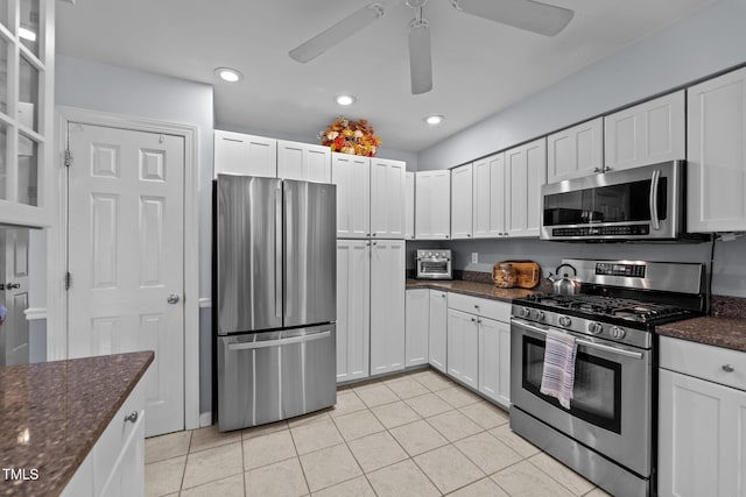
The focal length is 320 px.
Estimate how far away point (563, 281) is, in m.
2.488
